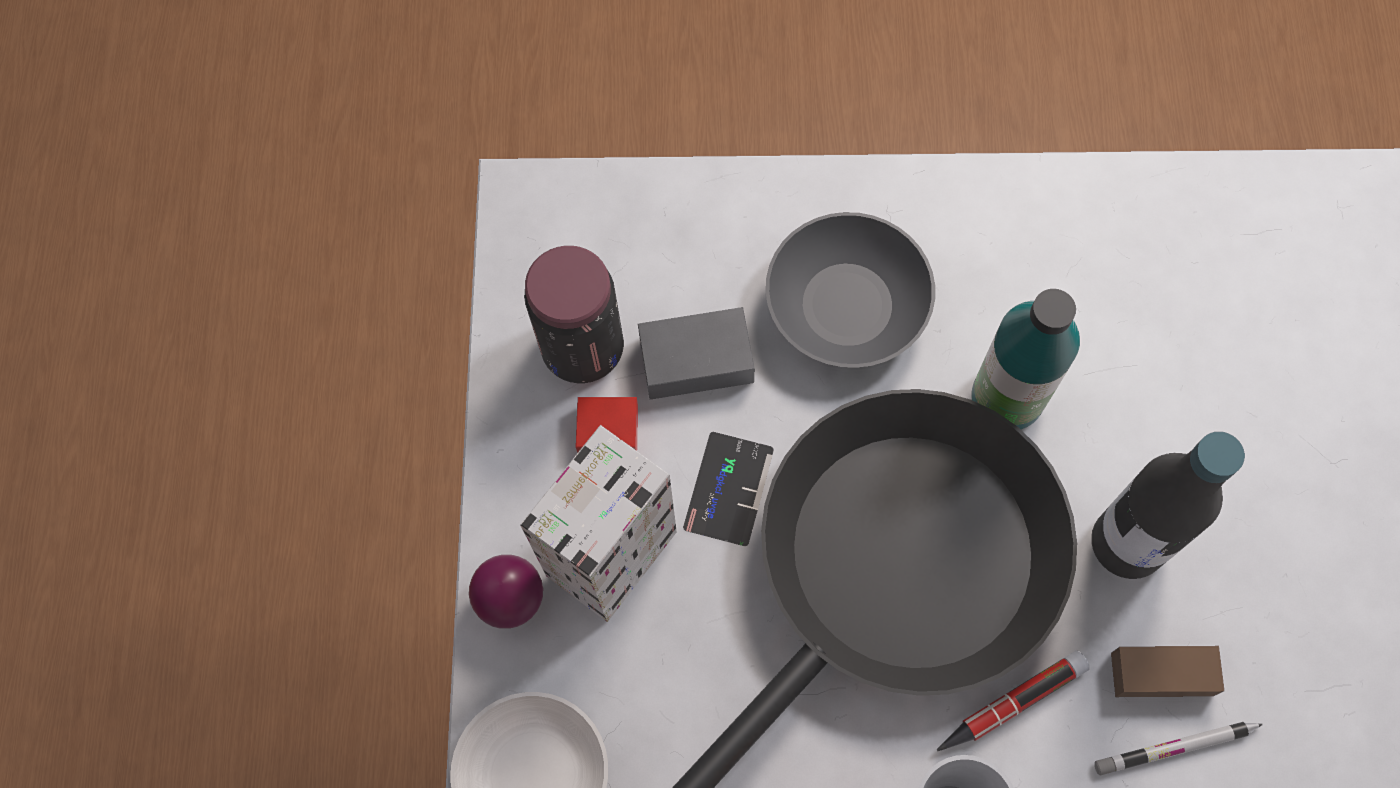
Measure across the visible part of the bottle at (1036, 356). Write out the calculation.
Real size ≈ 5.8 cm
Endpoints: (996, 332), (1065, 373)
Size in the image = √((1065 - 996)² + (373 - 332)²) = 80 px
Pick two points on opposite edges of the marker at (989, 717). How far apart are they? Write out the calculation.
Real size ≈ 13.2 cm
Endpoints: (937, 750), (1085, 658)
Size in the image = √((1085 - 937)² + (750 - 658)²) = 174 px
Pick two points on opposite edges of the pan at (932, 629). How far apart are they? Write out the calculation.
Real size ≈ 20.1 cm
Endpoints: (767, 576), (1025, 659)
Size in the image = √((1025 - 767)² + (659 - 576)²) = 271 px
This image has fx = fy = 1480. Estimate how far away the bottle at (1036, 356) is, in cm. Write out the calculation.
Distance = focal length × real size / size in the image = 1480 × 5.8 / 80 = 107.3 cm
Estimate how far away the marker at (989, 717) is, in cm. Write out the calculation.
Distance = focal length × real size / size in the image = 1480 × 13.2 / 174 = 112.3 cm
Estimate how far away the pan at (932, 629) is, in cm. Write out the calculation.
Distance = focal length × real size / size in the image = 1480 × 20.1 / 271 = 109.8 cm
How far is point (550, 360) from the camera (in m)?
1.189
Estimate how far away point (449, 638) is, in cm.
203.6
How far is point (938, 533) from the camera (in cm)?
117.1
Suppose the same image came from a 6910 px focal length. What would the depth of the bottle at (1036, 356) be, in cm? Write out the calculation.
Distance = focal length × real size / size in the image = 6910 × 5.8 / 80 = 501.0 cm
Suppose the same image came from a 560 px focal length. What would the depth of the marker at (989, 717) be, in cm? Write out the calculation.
Distance = focal length × real size / size in the image = 560 × 13.2 / 174 = 42.5 cm
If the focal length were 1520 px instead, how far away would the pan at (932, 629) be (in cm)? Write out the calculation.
Distance = focal length × real size / size in the image = 1520 × 20.1 / 271 = 112.7 cm
